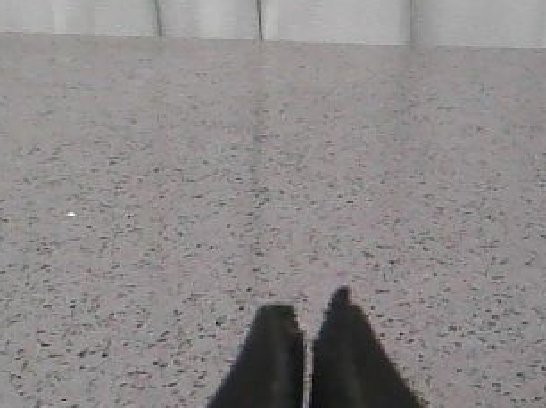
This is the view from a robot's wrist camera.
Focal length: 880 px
Prompt: Tell me which of the surface at (129, 198) and the surface at (409, 300) sits nearer to the lens.
Response: The surface at (409, 300).

Prompt: Pick the nearer of the surface at (4, 341) and the surface at (532, 38).
Response: The surface at (4, 341).

Prompt: Tell me if the surface at (243, 275) is nearer to the camera than 200 millimetres.
Response: No.

Prompt: Estimate the camera's range to the surface at (70, 236). I need it in millimeters. No need to be exact. Spell it out.
Response: Three hundred fifty-six millimetres.

Prompt: Measure the straight-line distance from the surface at (129, 198) to the surface at (409, 300). I need it in millimeters. No need to be exact. Spell it out.
Response: One hundred thirty-seven millimetres.

Prompt: For the log: distance between the surface at (145, 202) and the surface at (532, 38), in millimeters? No need to be exact. Spell it out.
Response: Three hundred thirty-two millimetres.

Prompt: Find the depth of the surface at (145, 202). I need it in millimeters. No need to be exact. Spell it out.
Response: Three hundred eighty-three millimetres.

